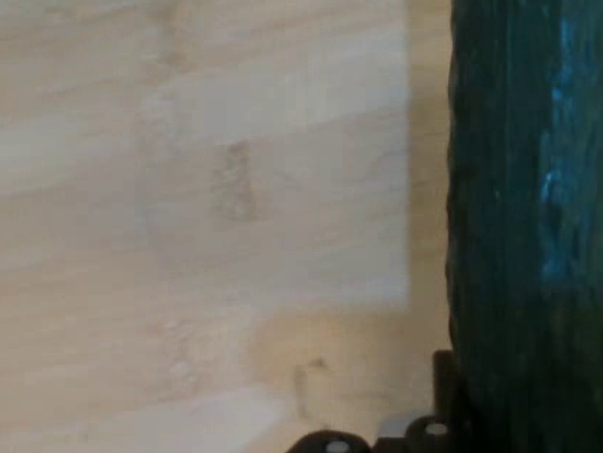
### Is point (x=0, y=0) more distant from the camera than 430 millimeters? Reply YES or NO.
NO.

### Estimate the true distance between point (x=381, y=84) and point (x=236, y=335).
78 millimeters.

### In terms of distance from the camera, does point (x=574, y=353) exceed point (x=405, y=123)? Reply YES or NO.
NO.

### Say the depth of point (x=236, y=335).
240 millimeters.

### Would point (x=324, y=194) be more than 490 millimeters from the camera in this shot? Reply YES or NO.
NO.

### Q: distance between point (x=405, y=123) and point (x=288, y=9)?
44 millimeters.

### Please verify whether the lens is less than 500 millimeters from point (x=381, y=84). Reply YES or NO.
YES.

